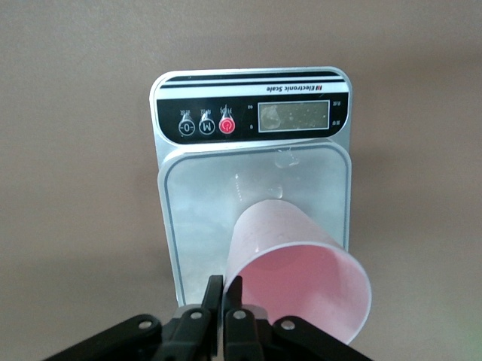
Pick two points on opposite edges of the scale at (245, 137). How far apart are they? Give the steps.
True size ≈ 14.5 cm
Edges: (158, 190), (350, 171)
Size in the image = √((350 - 158)² + (190 - 171)²) = 193 px
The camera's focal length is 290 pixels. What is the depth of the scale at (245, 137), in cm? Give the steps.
Distance = focal length × true size / size in the image = 290 × 14.5 / 193 = 21.8 cm
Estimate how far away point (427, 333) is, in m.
0.322
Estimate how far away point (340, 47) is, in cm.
22.5
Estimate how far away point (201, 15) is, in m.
0.208
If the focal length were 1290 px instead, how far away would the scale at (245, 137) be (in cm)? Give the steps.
Distance = focal length × true size / size in the image = 1290 × 14.5 / 193 = 96.9 cm
